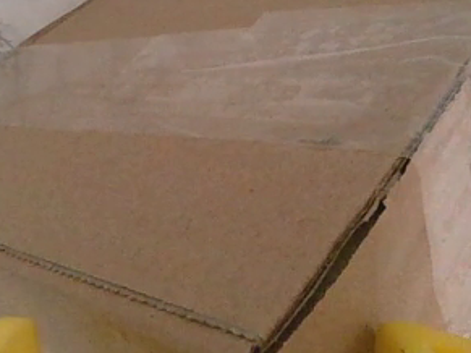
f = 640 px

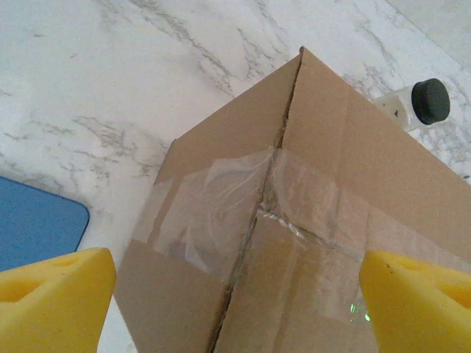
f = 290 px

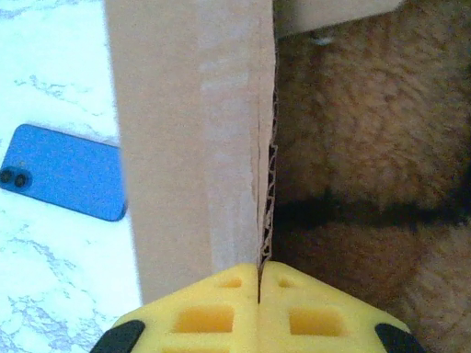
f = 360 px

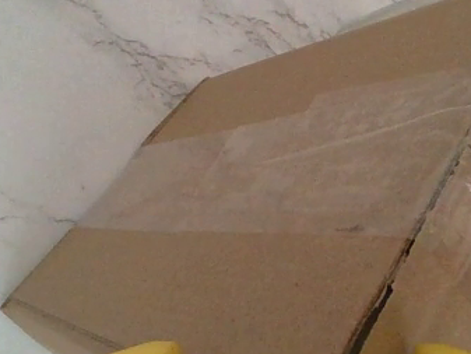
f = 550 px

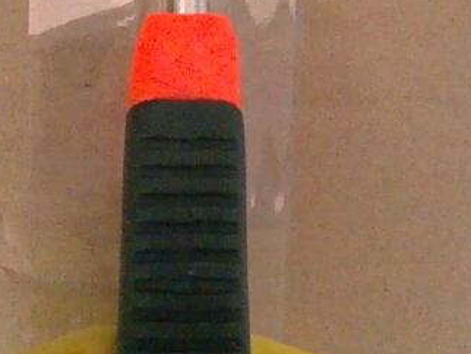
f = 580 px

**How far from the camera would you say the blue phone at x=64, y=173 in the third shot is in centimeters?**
Approximately 36.9 cm.

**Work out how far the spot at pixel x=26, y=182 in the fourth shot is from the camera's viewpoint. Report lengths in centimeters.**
Approximately 21.5 cm.

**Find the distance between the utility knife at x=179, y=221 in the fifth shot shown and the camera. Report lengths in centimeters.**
Approximately 6.1 cm.

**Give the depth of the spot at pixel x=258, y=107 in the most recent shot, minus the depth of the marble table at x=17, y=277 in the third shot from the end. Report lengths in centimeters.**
-26.7 cm.

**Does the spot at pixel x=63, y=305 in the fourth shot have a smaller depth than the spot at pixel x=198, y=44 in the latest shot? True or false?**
False.

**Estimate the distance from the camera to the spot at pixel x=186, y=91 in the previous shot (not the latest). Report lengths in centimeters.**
Approximately 25.8 cm.

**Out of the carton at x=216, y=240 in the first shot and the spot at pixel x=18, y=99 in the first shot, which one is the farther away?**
The spot at pixel x=18, y=99 in the first shot.

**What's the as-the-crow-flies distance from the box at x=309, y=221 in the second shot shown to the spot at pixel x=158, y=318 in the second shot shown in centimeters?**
Approximately 7.2 cm.

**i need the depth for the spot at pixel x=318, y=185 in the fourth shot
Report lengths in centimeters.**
Approximately 12.1 cm.

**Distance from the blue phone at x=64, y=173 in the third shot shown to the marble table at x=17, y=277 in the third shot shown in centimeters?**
Approximately 11.2 cm.

